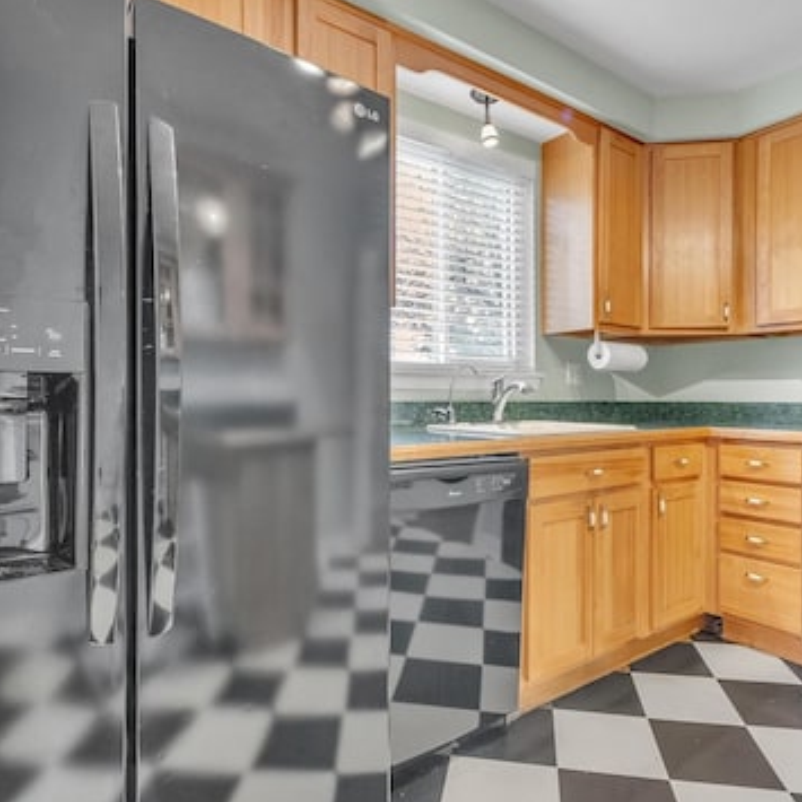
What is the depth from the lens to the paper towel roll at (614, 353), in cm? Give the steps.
Edges: (586, 351), (648, 361)
True size parallel to the image plane ≈ 28.6 cm
Size in the image = √((648 - 586)² + (361 - 351)²) = 63 px
Focal length ≈ 670 px
Distance from the camera = focal length × true size / size in the image = 670 × 28.6 / 63 = 304.2 cm
